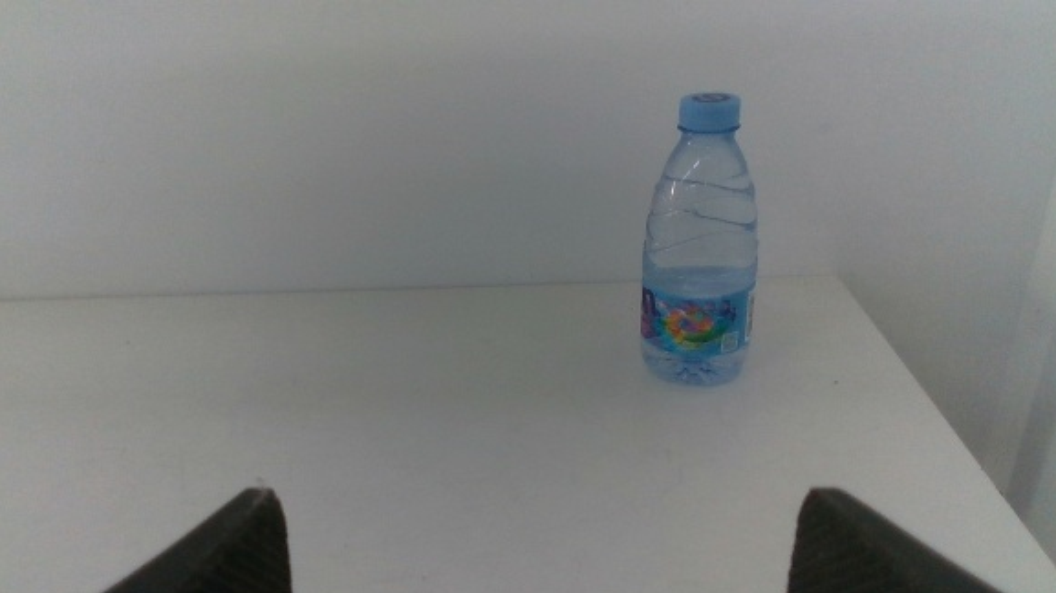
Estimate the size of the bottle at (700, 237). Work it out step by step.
Actual size ≈ 16.6 cm
Endpoints: (695, 383), (705, 94)
Size in pixels = √((705 - 695)² + (383 - 94)²) = 289 px
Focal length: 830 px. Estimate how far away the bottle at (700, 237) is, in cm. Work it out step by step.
Distance = focal length · actual size / size in pixels = 830 · 16.6 / 289 = 47.7 cm
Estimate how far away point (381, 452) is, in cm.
45.7
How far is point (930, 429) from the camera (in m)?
0.449
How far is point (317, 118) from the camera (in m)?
0.604
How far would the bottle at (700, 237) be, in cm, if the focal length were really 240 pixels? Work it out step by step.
Distance = focal length · actual size / size in pixels = 240 · 16.6 / 289 = 13.8 cm
